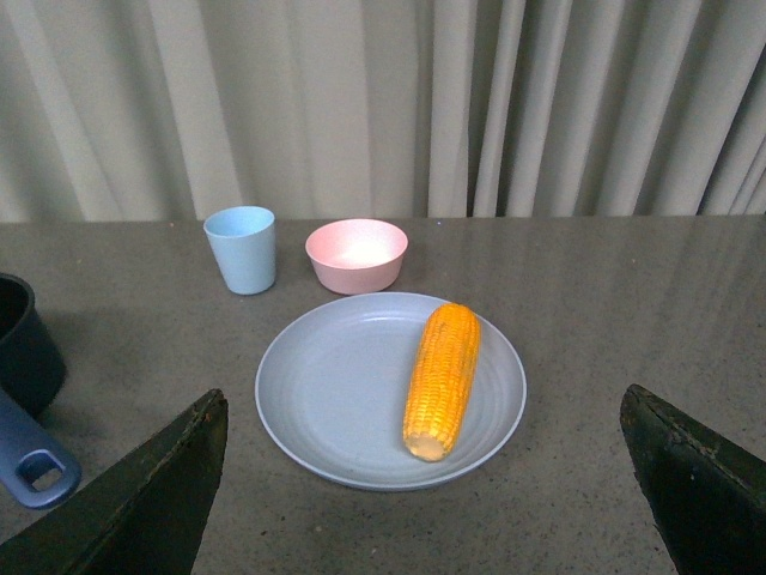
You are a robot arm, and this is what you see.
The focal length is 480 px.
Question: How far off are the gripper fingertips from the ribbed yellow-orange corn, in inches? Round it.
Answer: 12

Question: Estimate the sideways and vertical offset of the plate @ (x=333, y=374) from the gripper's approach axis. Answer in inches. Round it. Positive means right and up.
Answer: -2, -8

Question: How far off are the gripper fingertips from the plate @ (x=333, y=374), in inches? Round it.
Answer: 13

